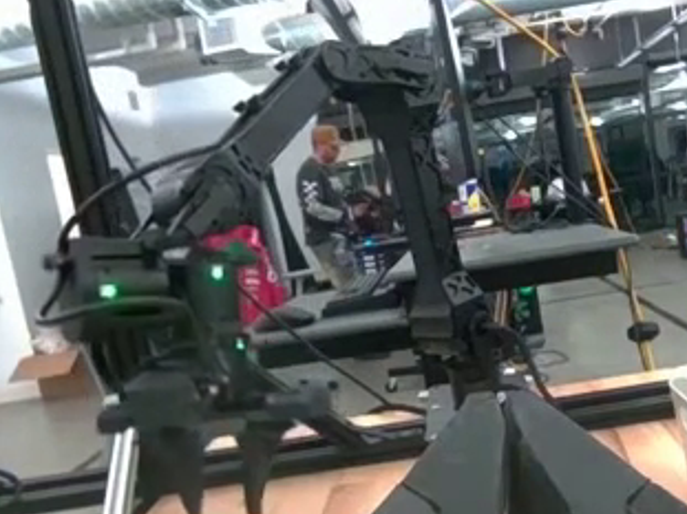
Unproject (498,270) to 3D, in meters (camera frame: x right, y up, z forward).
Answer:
(0.275, -0.024, 1.248)

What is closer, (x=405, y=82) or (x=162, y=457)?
(x=162, y=457)

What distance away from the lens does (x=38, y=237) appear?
18.020 ft

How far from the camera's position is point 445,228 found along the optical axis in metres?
0.733

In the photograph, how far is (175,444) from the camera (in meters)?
0.574

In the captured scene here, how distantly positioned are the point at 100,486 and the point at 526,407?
0.802m

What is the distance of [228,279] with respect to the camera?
57.6 cm

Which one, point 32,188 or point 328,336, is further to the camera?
point 32,188

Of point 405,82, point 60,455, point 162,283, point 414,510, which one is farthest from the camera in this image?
point 60,455

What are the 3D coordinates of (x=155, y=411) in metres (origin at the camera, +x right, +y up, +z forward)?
(-0.131, -0.110, 0.525)

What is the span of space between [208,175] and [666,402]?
0.518m

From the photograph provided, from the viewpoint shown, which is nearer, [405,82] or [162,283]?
[162,283]

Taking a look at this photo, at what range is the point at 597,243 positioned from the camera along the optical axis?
126.0 cm

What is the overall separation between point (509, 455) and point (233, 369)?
494 millimetres

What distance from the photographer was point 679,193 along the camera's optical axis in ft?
18.082

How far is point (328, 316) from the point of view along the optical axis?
4.627ft

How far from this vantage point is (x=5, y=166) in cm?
539.2

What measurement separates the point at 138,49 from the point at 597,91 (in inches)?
132.99

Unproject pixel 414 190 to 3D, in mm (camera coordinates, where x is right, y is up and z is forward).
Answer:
(73, 65, 720)

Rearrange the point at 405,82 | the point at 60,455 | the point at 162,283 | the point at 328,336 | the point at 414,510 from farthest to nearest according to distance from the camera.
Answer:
the point at 60,455
the point at 328,336
the point at 405,82
the point at 162,283
the point at 414,510

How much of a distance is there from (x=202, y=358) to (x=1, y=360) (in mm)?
5341

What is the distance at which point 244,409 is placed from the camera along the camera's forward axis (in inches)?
21.85

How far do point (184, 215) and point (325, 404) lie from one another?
17.7 centimetres
